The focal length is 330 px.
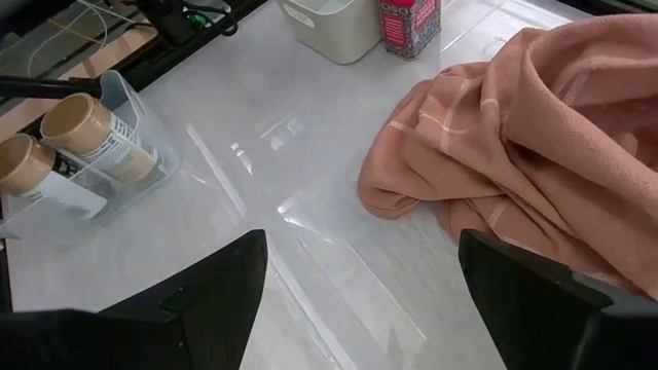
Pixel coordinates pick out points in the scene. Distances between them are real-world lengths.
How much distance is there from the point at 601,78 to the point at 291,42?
384 millimetres

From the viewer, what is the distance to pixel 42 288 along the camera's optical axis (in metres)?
0.389

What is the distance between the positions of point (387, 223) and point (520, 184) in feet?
0.407

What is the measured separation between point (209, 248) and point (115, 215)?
152 millimetres

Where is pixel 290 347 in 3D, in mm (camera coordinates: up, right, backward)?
(-142, -40, -291)

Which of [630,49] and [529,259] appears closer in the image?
[529,259]

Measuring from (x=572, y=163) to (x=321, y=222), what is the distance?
0.216 metres

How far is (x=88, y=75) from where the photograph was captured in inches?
22.75

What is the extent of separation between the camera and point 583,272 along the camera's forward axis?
220mm

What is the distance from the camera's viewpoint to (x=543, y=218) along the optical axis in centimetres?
23.6

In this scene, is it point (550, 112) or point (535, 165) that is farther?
point (535, 165)

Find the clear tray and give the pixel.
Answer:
(165, 154)

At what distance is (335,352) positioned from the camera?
0.280m

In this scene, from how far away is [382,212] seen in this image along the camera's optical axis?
1.028 ft

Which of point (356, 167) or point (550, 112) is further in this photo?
point (356, 167)

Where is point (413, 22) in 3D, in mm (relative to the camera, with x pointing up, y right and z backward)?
(178, 84, -360)

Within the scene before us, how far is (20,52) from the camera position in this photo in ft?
2.351

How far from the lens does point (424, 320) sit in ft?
0.901
